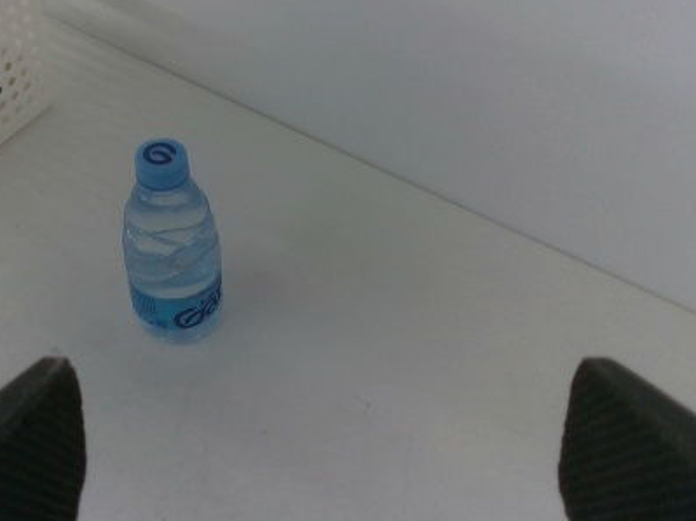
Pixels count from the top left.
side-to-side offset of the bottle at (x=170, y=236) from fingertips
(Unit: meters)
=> For the bottle at (x=170, y=236): 0.075 m to the left.
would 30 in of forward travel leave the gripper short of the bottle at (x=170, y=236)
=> no
